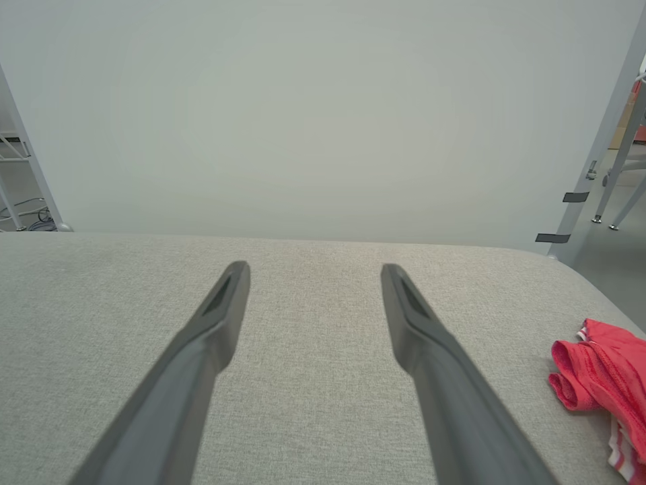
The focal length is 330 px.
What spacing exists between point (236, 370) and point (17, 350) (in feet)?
0.747

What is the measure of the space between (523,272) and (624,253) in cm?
150.1

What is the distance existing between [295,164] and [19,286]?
49.0cm

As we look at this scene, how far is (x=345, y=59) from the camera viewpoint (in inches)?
22.61

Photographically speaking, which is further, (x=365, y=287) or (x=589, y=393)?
(x=365, y=287)

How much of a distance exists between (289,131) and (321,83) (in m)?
0.107

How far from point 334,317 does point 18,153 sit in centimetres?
294.3

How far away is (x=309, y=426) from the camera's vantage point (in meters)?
0.259

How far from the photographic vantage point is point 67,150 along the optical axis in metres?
0.711

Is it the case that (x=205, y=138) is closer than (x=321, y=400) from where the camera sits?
No

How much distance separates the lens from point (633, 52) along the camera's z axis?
1.739 feet

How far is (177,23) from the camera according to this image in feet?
1.847

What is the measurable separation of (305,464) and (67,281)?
373 mm

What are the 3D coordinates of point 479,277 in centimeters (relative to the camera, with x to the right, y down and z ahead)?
(20.6, 4.6, 44.7)

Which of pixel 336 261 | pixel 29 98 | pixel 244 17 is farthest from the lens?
pixel 29 98

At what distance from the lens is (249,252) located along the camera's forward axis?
48.6 centimetres

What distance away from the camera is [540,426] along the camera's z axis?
10.56 inches

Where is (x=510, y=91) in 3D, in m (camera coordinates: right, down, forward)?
(0.324, -0.261, 0.581)

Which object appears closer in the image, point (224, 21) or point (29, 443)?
point (29, 443)

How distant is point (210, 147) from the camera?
676mm

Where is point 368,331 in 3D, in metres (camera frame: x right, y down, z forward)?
(0.047, 0.092, 0.346)

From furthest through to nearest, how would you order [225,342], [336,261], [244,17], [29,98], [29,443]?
[29,98], [244,17], [336,261], [29,443], [225,342]

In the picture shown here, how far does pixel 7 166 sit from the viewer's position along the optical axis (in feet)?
6.859
